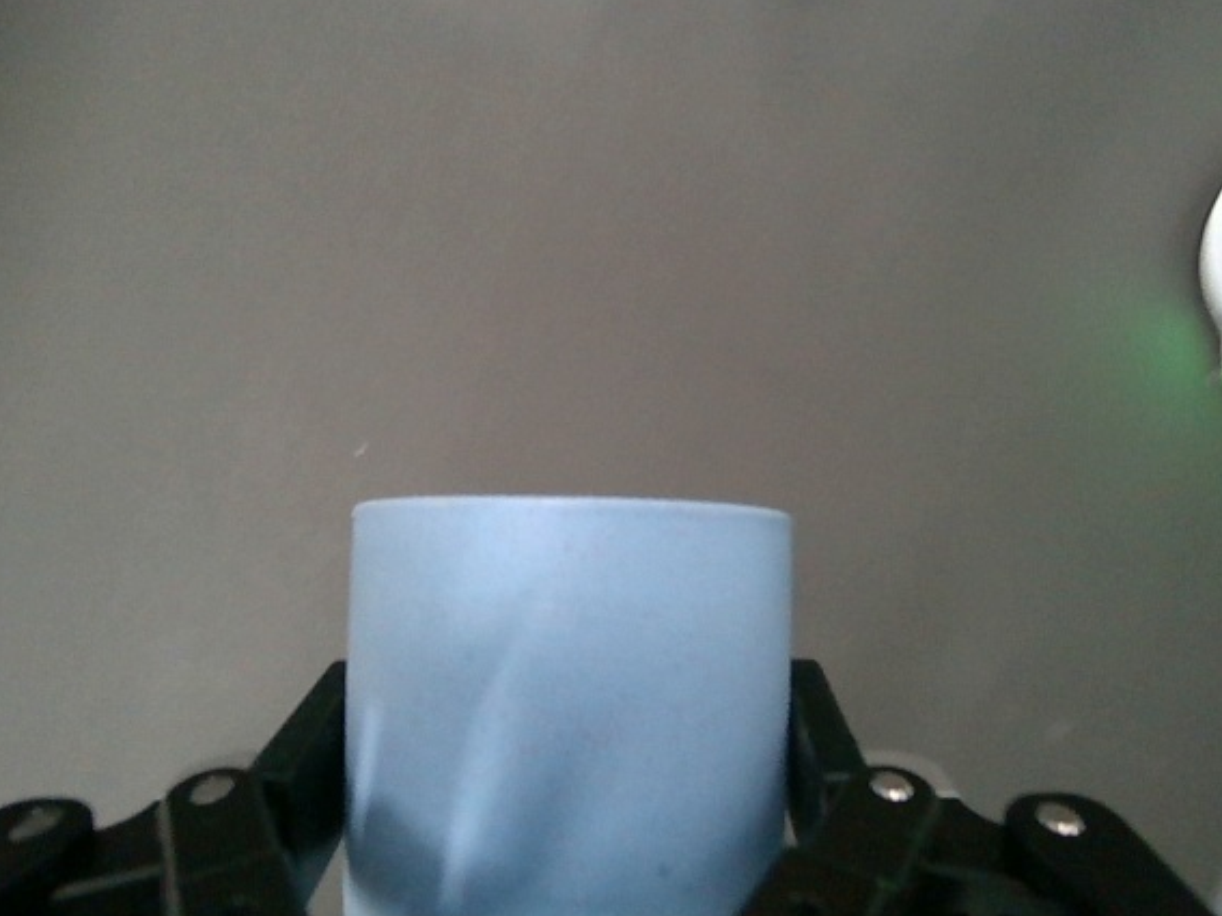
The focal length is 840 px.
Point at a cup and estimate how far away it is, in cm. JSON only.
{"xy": [567, 697], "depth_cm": 10.3}
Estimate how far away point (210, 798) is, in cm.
11.0
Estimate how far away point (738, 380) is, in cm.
53.0
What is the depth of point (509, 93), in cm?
48.9
